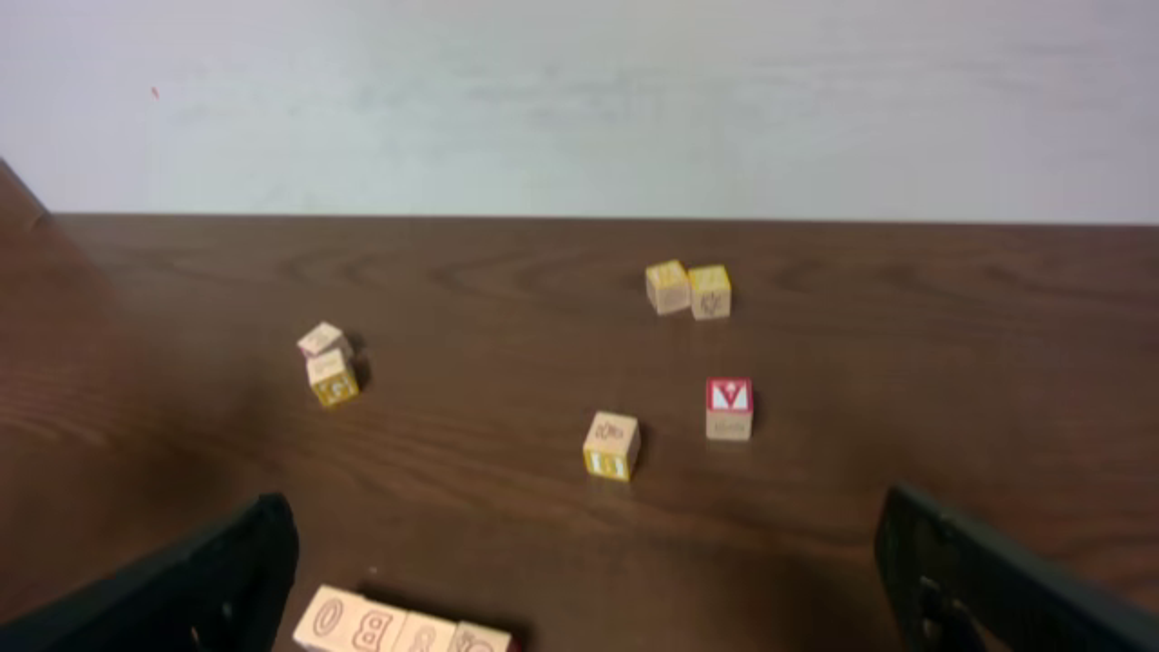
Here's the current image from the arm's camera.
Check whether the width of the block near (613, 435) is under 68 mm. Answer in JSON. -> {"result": true}
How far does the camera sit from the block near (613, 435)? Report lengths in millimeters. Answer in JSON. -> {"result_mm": 385}
